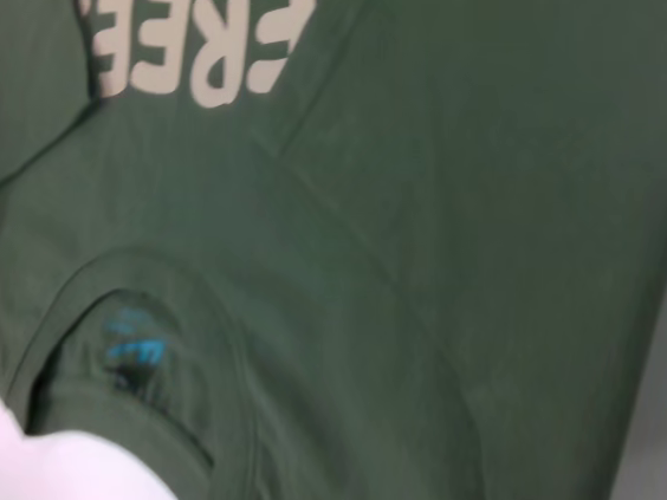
* **distance camera to the collar at (127, 322):** 13.0 inches
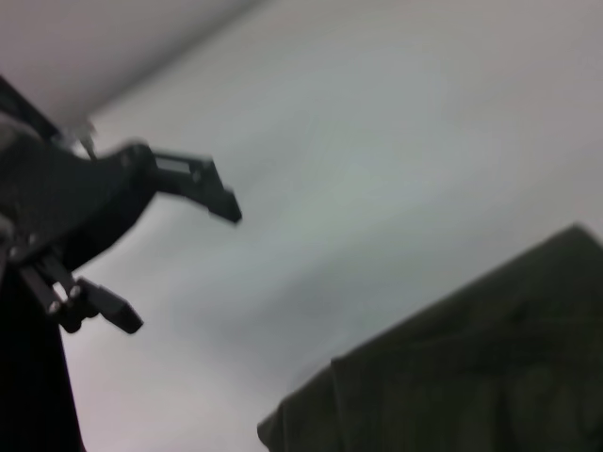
* **distance camera to the shirt at (471, 366):** 13.8 inches
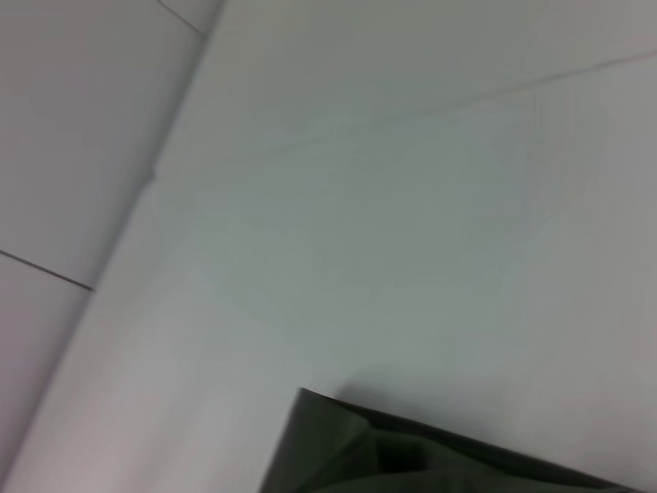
* **distance camera to the shirt at (431, 451):** 11.5 inches
